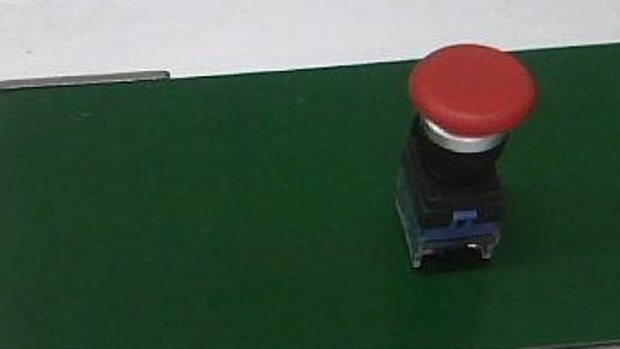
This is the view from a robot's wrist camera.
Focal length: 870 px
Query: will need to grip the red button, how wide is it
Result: About 3.8 cm
